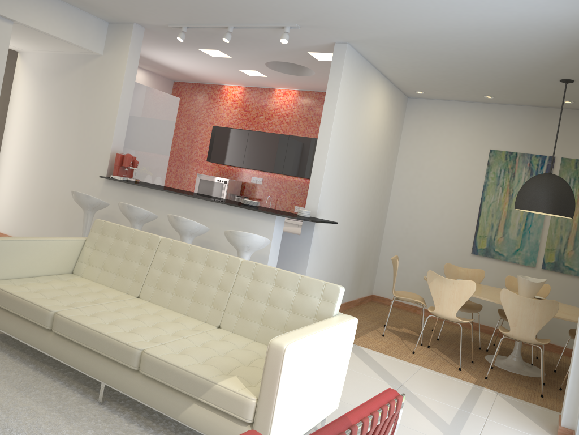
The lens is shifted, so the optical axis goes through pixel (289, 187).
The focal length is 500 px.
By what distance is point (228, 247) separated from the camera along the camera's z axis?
5352 millimetres

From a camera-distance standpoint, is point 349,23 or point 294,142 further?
point 294,142

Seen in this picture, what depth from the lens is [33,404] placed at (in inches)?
112

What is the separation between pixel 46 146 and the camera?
6.96m

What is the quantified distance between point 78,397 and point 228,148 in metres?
6.17

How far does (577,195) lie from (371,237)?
2.73 m

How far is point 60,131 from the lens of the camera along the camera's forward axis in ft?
22.5

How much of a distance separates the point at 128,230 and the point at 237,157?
15.5 feet

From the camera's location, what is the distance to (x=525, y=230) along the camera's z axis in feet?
22.3

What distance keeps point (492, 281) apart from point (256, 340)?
475 centimetres

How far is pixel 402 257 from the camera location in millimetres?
7579

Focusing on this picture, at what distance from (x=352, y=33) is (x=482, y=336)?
4.32 meters

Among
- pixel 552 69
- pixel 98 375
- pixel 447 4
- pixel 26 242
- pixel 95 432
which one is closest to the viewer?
pixel 95 432

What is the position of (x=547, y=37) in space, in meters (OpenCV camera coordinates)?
(2.27, -1.33, 4.41)

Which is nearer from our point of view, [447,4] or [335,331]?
[335,331]

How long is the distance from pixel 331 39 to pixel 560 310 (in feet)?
12.5

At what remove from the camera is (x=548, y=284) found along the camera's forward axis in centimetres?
605

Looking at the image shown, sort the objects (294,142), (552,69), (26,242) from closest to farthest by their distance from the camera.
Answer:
(26,242), (552,69), (294,142)

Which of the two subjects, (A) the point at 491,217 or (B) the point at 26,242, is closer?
(B) the point at 26,242

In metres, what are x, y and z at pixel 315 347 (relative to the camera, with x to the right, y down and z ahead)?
(0.14, 0.86, 2.71)

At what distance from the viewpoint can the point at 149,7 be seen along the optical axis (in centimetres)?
562

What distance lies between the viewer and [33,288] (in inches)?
144

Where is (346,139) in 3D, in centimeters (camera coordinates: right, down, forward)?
(68, -57, 597)
